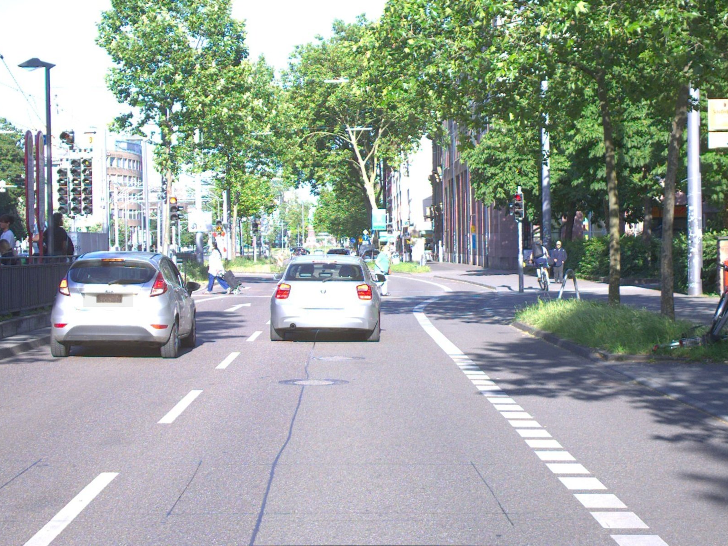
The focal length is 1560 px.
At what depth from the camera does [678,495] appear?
9967 mm

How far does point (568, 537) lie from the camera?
8540 mm

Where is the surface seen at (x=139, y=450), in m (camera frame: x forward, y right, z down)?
(11.94, -1.72, 1.35)

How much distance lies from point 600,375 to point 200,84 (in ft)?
121

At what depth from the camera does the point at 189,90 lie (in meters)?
53.6

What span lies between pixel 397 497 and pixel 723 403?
663 centimetres

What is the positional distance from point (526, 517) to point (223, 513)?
5.78 ft

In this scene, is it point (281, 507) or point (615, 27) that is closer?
point (281, 507)

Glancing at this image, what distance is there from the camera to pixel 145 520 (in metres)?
8.90

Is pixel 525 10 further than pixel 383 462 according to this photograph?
Yes

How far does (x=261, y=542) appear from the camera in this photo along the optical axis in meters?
8.34

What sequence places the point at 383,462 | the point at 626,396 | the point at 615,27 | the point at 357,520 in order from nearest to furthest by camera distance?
the point at 357,520
the point at 383,462
the point at 626,396
the point at 615,27

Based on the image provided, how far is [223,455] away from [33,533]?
3283mm

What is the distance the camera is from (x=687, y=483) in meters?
10.4

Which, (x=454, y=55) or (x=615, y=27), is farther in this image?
(x=454, y=55)

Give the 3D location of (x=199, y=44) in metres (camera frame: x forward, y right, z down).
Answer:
(53.80, -5.66, -7.83)

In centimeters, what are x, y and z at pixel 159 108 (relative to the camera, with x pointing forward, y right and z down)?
(5660, -744, -593)

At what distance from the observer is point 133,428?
1341 cm

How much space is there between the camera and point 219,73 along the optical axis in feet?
177

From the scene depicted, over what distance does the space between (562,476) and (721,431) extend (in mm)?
3381

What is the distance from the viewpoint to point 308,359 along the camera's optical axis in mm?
21774

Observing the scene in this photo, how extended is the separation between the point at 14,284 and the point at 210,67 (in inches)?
1396

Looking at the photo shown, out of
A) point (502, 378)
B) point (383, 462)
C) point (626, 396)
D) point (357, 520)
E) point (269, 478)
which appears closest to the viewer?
point (357, 520)
